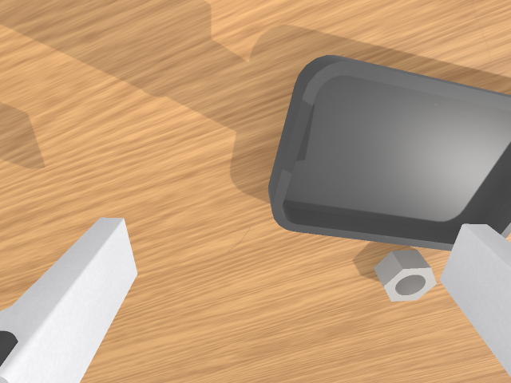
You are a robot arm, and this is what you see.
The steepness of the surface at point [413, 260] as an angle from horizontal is 90°.
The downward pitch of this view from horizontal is 58°.
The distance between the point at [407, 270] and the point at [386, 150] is 6.8cm.
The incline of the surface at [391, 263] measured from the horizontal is 90°.
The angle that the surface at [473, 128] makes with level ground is 0°.
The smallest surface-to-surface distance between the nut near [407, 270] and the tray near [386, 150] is 1.4cm.
